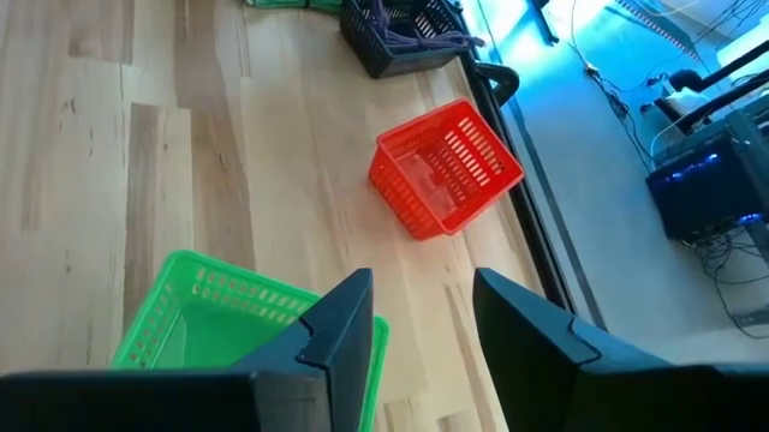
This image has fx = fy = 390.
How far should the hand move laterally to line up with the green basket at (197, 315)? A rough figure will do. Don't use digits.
left: fifteen centimetres
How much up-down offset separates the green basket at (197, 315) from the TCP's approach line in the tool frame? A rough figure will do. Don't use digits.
down: ten centimetres
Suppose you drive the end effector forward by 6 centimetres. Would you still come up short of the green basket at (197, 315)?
yes
